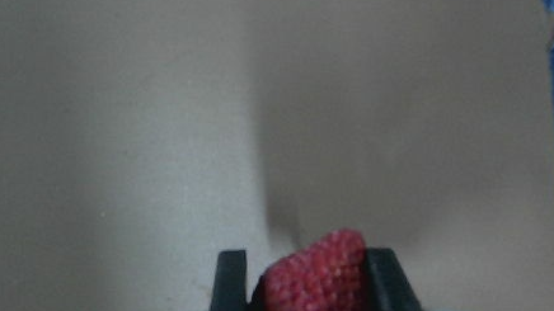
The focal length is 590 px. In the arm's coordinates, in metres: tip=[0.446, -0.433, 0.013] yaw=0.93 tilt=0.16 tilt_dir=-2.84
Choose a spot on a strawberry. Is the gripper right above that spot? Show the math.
Strawberry: at (317, 304)
Going straight down, the gripper lands at: (305, 286)
Gap right in the picture ≈ 0.004 m
Gap up in the picture ≈ 0.006 m (as if seen from straight overhead; perspective puts the point's pixel below the landing spot)
Picture right, in the arm's axes = (cos(yaw), sin(yaw)) = (cos(0.93), sin(0.93)) = (0.598, 0.802)
Picture up, in the arm's axes = (-sin(yaw), cos(yaw)) = (-0.802, 0.598)
Move = gap right * picture right + gap up * picture up = 0.004 * (0.598, 0.802) + 0.006 * (-0.802, 0.598) = (-0.002, 0.007) m
Goal = tip + move = (0.446, -0.433) + (-0.002, 0.007) = (0.444, -0.426) m
Length of the move = sqrt((-0.002)^2 + 0.007^2) = 0.007 m
Lined up (within 0.02 m)? 0.007 < 0.02, so yes
